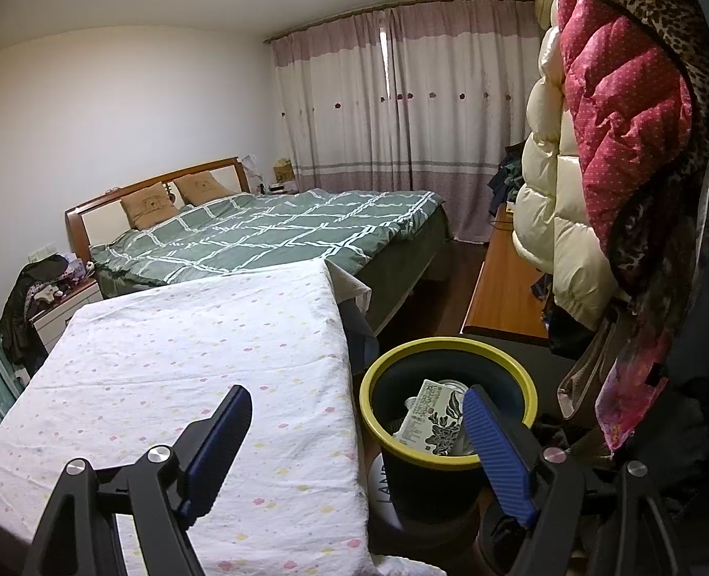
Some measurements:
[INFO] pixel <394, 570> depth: 180 mm
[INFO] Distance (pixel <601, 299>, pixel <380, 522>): 479 mm
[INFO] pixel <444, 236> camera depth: 2232 mm
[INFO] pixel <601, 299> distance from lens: 303 mm
